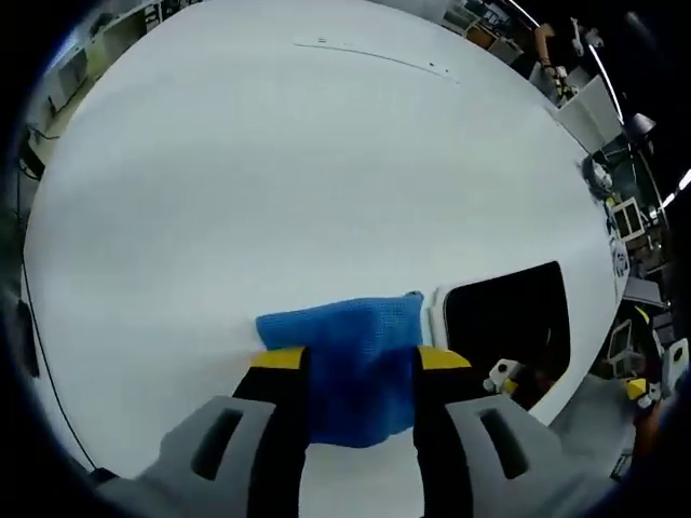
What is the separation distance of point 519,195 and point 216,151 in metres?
0.345

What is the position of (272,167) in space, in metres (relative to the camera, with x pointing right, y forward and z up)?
(-0.063, 0.159, 0.069)

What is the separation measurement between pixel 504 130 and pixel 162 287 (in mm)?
499

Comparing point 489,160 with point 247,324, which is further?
point 489,160

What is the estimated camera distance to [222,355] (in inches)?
4.62

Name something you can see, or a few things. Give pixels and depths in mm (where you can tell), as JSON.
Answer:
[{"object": "white table", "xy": [270, 162], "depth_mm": 160}, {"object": "dark mirror", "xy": [507, 324]}, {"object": "blue cleaning cloth", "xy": [351, 334], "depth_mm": 109}]

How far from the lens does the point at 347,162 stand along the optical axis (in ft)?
0.578

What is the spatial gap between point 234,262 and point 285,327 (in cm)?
5.6

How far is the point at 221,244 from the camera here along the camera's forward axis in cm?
13.6

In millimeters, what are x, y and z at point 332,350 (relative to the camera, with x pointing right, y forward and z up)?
(-11, 109, -47)

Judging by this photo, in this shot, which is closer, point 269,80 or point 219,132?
point 219,132

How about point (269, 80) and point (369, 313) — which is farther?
point (269, 80)

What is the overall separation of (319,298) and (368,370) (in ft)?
0.185

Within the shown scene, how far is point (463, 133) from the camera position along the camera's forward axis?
9.42 inches

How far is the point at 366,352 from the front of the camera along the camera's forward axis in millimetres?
106

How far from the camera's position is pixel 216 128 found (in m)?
0.156

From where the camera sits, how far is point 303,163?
0.166m

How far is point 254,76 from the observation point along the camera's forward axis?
0.185m
